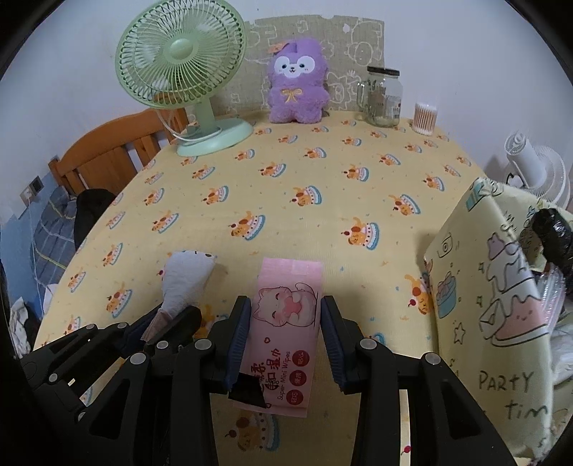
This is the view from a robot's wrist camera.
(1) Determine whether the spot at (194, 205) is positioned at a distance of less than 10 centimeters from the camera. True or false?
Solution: false
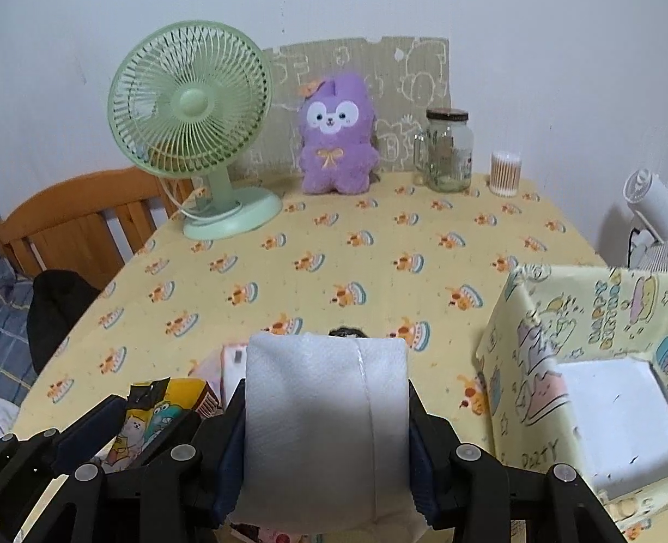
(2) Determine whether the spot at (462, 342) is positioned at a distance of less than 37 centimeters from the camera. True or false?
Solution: true
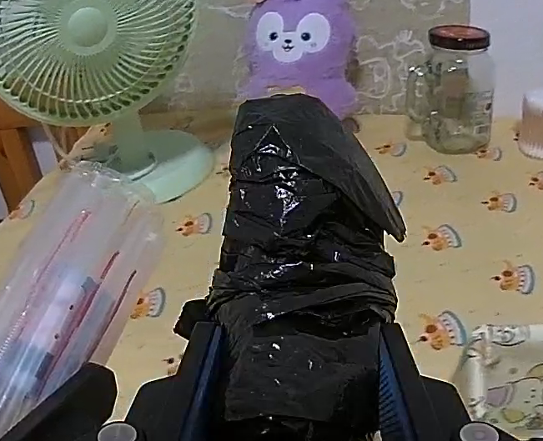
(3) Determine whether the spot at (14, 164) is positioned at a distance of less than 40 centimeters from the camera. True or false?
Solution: false
